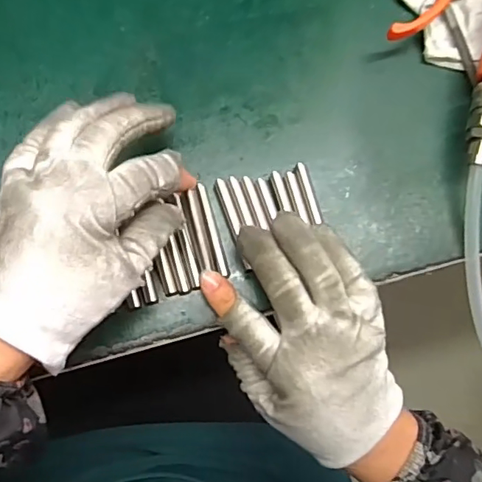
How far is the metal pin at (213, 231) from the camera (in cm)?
31.1
